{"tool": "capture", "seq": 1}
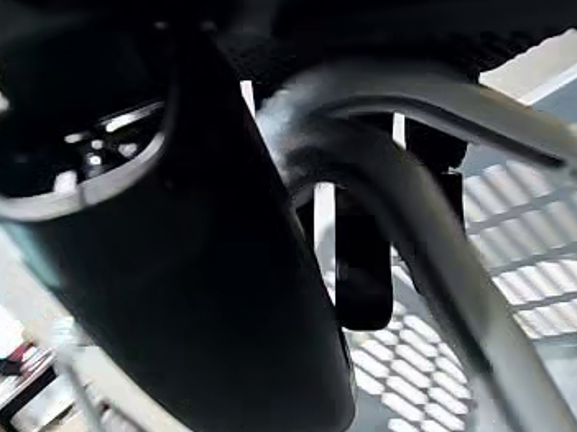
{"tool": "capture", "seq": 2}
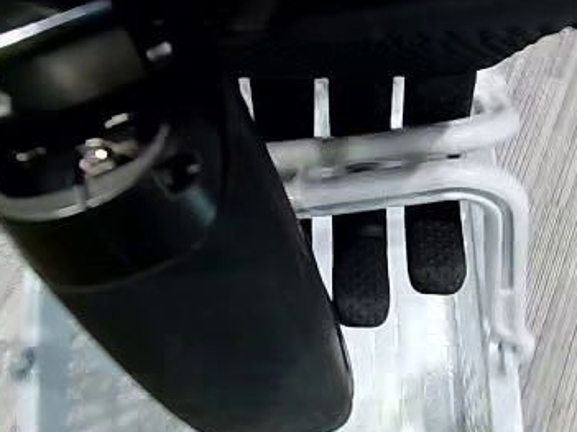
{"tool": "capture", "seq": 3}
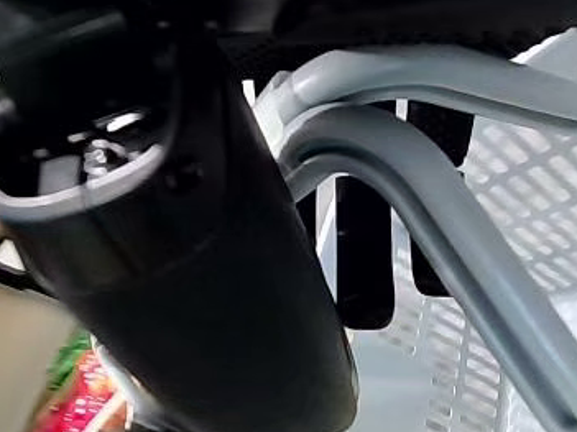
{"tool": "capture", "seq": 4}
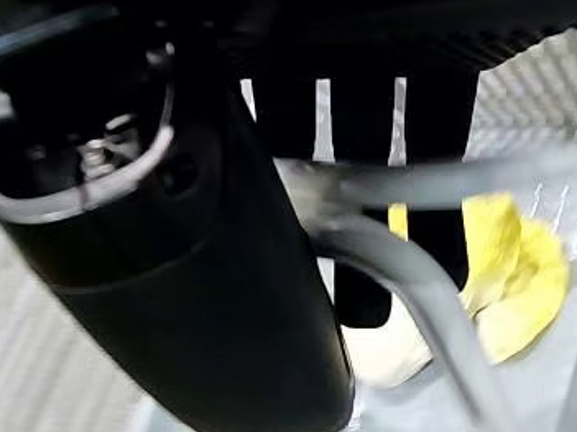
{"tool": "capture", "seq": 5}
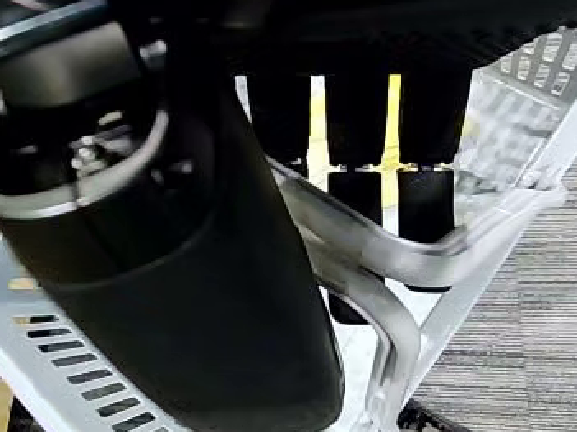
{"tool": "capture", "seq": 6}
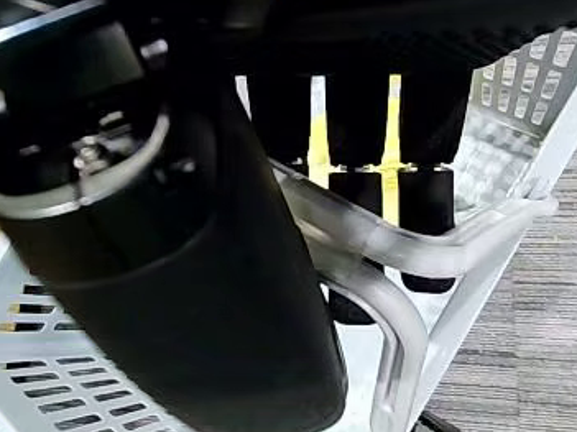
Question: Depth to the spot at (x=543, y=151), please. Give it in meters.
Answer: Approx. 0.24 m

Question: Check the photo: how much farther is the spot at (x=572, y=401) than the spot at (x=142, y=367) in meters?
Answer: Approx. 0.46 m

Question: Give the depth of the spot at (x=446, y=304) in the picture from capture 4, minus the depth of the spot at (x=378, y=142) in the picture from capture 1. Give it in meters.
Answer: 0.03 m

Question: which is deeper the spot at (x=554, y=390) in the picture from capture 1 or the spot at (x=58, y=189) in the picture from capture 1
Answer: The spot at (x=554, y=390) in the picture from capture 1

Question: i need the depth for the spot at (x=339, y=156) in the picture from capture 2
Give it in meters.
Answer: Approx. 0.10 m

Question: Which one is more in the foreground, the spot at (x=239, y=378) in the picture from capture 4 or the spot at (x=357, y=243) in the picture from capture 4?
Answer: The spot at (x=239, y=378) in the picture from capture 4

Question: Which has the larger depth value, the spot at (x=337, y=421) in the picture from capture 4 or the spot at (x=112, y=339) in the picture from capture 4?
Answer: The spot at (x=337, y=421) in the picture from capture 4

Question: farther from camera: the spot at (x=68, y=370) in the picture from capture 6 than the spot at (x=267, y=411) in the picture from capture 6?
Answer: Yes

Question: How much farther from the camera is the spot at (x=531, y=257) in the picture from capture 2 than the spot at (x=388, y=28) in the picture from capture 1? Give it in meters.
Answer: 0.58 m

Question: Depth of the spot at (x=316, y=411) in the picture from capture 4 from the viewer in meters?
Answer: Approx. 0.08 m

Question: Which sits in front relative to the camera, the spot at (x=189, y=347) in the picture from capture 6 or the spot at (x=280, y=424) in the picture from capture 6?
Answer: The spot at (x=189, y=347) in the picture from capture 6

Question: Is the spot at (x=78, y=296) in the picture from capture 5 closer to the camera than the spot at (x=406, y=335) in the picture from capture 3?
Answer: Yes

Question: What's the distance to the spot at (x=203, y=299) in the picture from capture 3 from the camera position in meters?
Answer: Approx. 0.06 m

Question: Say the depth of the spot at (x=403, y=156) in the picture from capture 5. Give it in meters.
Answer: Approx. 0.12 m

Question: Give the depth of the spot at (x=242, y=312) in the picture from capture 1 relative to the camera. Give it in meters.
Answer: Approx. 0.06 m

